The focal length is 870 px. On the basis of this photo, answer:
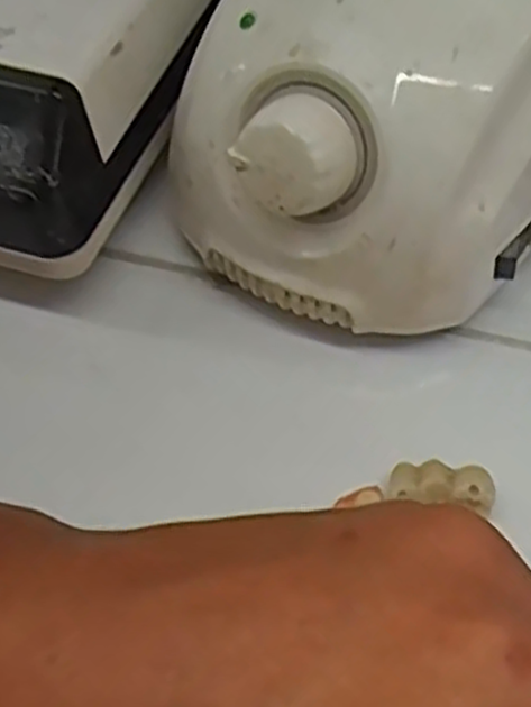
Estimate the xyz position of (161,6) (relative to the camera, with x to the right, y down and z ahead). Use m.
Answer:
(-0.029, -0.097, 0.243)

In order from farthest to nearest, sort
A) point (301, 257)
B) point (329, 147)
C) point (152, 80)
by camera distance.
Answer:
point (152, 80)
point (301, 257)
point (329, 147)

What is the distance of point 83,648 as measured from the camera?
147 millimetres

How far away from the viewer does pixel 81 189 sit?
231 mm

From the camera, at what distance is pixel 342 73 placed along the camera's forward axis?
0.677ft

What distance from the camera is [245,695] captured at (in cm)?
13.6

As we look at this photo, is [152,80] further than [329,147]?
Yes

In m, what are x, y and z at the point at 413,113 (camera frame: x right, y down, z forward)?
(0.036, -0.058, 0.206)

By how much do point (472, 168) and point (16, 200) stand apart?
11.4cm

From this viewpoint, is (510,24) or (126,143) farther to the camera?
(126,143)

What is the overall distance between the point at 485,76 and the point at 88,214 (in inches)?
4.31

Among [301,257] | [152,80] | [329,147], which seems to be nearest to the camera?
[329,147]

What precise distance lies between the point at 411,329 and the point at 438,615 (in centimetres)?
11.5

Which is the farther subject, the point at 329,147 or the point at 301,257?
the point at 301,257

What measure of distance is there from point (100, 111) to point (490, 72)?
0.100 metres

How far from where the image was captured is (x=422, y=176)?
209 millimetres

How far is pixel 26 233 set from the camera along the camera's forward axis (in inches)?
9.07

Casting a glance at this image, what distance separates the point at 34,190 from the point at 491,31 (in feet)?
0.392

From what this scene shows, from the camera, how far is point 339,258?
22.5 centimetres

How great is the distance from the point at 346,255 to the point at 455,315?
3.7cm

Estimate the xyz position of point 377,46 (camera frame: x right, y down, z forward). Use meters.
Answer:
(0.027, -0.074, 0.208)

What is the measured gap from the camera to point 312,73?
0.685 feet

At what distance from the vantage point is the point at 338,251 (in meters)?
0.224
